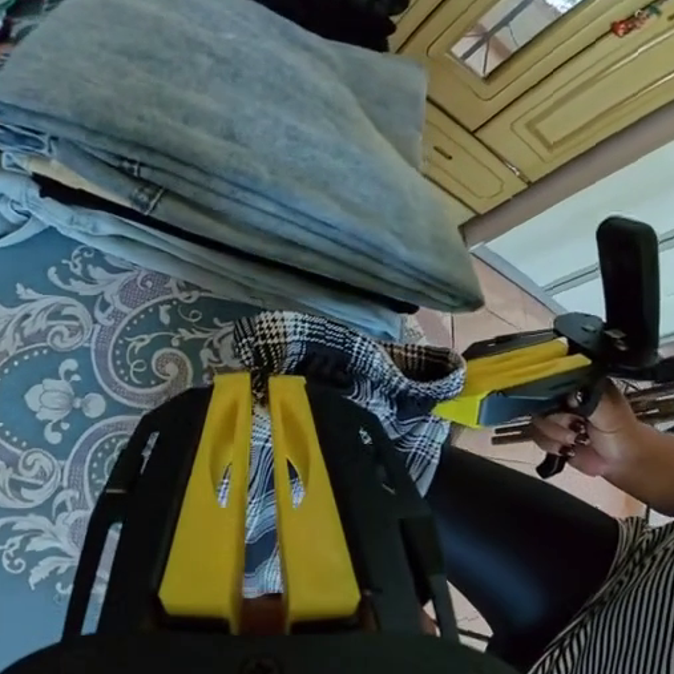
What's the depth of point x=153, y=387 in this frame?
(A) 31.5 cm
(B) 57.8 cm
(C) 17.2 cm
(A) 31.5 cm
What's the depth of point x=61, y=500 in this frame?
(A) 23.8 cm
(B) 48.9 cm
(A) 23.8 cm
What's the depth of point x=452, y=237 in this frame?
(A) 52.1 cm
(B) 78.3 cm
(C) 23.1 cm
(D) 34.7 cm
(D) 34.7 cm
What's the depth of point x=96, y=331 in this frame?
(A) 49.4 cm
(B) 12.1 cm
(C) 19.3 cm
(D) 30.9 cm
(D) 30.9 cm
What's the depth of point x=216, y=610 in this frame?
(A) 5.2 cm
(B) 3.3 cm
(A) 5.2 cm
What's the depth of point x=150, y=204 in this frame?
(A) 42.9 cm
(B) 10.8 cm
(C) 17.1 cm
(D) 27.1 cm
(D) 27.1 cm
